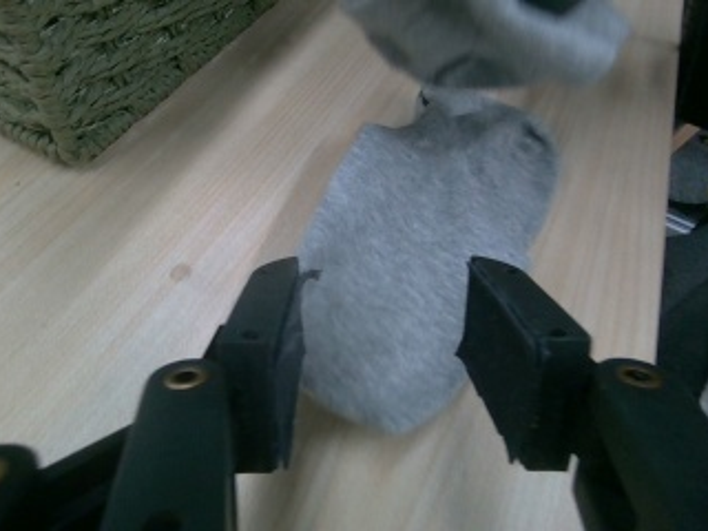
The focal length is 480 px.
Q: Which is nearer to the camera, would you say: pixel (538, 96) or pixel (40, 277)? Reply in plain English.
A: Pixel (40, 277) is closest.
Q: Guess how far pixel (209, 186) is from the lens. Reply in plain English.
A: I'd say 16.5 centimetres.
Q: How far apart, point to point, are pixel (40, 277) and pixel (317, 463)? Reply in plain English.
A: That's roughly 9.5 centimetres.
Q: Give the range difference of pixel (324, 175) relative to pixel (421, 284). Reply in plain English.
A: Roughly 2.4 centimetres farther from the camera.
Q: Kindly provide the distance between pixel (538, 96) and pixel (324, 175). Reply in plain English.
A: Just about 12.5 centimetres.
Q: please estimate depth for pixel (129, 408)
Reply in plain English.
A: I'd say 12.2 centimetres.
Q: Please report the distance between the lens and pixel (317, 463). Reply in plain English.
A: The camera is 12.5 centimetres from pixel (317, 463).
